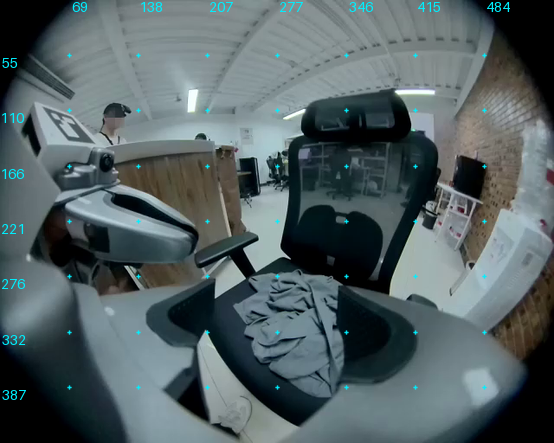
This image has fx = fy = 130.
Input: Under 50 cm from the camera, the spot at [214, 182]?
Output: Nope
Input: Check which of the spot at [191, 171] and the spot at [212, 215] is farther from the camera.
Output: The spot at [212, 215]
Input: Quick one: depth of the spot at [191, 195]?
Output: 85.4 cm
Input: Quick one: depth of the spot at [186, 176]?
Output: 79.7 cm
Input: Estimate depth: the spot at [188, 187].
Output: 82.0 cm
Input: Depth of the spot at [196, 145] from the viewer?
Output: 83.1 cm
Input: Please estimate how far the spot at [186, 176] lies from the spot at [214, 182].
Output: 28.2 cm
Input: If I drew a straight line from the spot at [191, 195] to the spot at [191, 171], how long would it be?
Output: 17.2 cm
